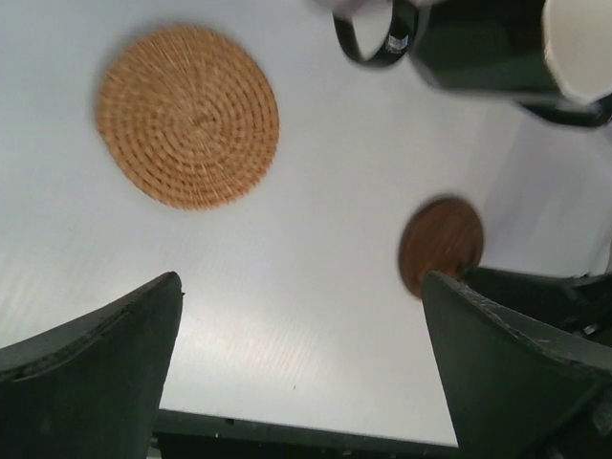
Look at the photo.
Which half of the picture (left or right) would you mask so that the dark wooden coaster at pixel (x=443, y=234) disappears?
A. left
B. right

B.

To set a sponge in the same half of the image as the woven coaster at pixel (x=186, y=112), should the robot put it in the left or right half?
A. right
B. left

B.

